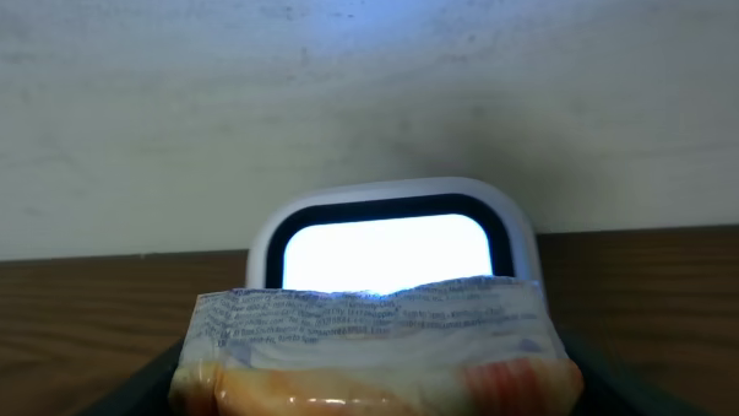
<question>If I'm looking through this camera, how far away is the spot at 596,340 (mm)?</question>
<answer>170 millimeters, roughly.</answer>
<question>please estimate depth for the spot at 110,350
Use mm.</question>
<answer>Roughly 202 millimeters from the viewpoint.</answer>
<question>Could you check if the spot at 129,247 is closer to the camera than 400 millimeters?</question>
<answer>Yes</answer>
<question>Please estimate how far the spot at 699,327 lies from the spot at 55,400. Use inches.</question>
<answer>Somewhere around 11.6 inches.</answer>
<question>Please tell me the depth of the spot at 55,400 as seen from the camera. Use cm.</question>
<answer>About 19.1 centimeters.</answer>
